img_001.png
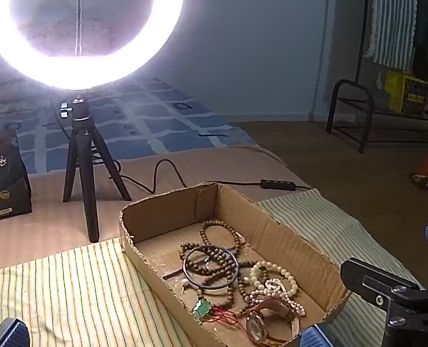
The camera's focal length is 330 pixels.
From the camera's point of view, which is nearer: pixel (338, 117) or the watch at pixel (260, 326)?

The watch at pixel (260, 326).

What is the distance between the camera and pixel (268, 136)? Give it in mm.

1936 mm.

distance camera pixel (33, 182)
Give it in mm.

582 mm.

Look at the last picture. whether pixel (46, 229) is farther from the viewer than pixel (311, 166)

No.

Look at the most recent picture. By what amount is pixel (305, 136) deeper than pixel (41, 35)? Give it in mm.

1645 mm.

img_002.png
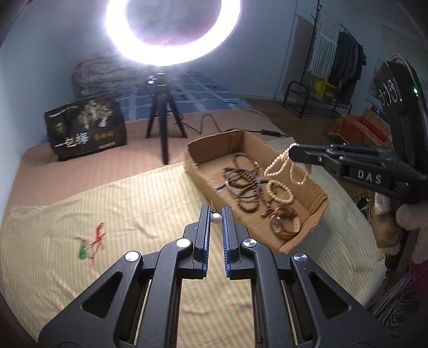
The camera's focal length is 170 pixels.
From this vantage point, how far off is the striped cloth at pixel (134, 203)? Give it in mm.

275 mm.

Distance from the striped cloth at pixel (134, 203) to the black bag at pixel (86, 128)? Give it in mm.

250 mm.

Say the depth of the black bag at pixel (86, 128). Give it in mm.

320 mm.

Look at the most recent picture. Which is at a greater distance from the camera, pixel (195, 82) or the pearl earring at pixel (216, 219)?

Pixel (195, 82).

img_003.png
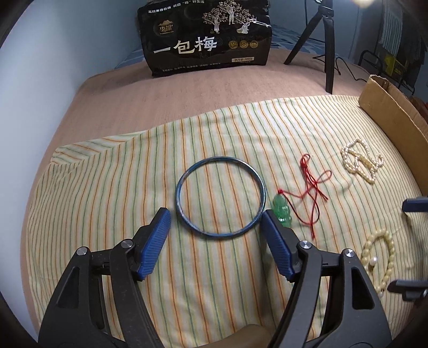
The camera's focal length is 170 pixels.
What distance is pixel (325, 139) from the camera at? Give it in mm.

153 mm.

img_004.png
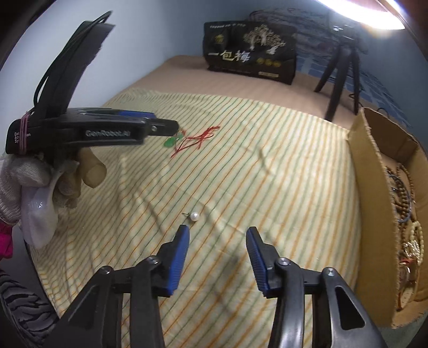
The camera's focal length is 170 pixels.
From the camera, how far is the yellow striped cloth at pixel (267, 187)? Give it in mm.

163 mm.

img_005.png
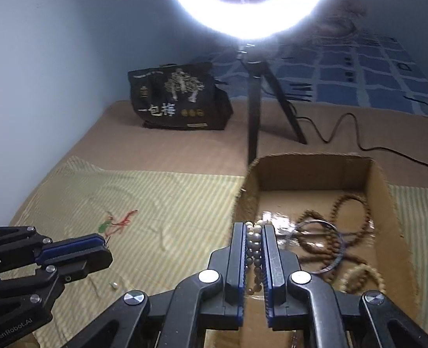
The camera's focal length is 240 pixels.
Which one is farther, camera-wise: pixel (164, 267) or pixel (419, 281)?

Pixel (164, 267).

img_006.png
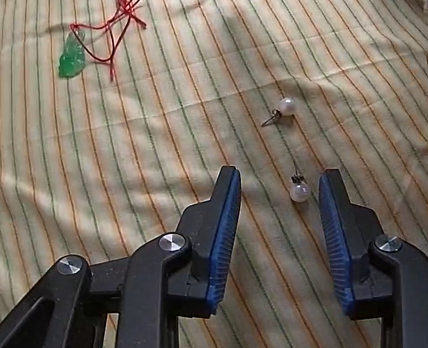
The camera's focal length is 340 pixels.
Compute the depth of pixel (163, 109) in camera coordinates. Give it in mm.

160 mm.

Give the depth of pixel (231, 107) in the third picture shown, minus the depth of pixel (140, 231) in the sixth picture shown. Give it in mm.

40 mm.

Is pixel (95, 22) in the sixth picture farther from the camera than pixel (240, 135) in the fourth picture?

No.

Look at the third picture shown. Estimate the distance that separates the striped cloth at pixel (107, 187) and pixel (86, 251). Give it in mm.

80 mm.

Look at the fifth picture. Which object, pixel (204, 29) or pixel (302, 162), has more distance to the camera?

Pixel (204, 29).

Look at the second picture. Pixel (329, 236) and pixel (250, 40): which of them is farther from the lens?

Pixel (250, 40).

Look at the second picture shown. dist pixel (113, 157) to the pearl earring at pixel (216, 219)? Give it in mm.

364 mm.

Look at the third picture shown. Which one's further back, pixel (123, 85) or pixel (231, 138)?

Pixel (123, 85).

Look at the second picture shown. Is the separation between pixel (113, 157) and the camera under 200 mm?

No.

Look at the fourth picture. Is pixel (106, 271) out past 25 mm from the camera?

Yes.

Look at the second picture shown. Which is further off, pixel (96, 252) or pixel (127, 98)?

Pixel (127, 98).

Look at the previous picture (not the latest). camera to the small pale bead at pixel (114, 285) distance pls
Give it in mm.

293 mm.

